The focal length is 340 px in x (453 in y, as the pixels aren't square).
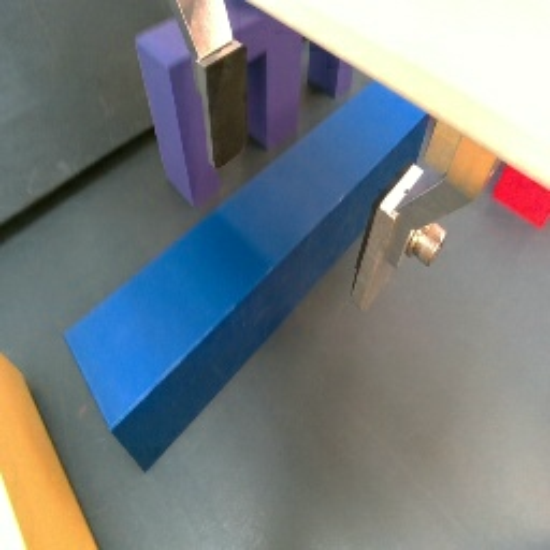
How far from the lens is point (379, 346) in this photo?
0.523 feet

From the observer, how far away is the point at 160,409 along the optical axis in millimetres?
121

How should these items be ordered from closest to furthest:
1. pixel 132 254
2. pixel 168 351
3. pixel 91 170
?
pixel 168 351
pixel 132 254
pixel 91 170

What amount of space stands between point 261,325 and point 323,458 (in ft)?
0.160

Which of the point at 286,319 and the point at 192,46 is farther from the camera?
the point at 286,319

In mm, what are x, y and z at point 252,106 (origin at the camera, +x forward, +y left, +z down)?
(223, 11, -85)

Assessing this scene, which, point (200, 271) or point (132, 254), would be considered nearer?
point (200, 271)

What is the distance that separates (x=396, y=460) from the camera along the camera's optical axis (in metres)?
0.135

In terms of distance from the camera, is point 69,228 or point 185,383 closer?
point 185,383

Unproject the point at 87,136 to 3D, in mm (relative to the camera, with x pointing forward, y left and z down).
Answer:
(209, 114, -66)

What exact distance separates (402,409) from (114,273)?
15.3 cm

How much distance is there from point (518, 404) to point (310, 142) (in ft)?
0.431

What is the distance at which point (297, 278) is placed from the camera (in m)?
0.156

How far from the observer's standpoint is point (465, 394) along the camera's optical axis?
148mm

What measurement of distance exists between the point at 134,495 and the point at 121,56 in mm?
200

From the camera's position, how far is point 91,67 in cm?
21.1

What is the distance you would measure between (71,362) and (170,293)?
0.067 meters

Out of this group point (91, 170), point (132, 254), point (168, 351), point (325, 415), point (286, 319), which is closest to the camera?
point (168, 351)

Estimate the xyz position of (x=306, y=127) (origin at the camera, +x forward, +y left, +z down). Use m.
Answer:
(0.243, -0.027, -0.081)

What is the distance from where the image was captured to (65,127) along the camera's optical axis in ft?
0.666

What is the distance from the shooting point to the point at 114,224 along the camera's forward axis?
0.655 feet

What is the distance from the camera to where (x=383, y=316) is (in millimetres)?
167

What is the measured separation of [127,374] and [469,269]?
0.565 ft
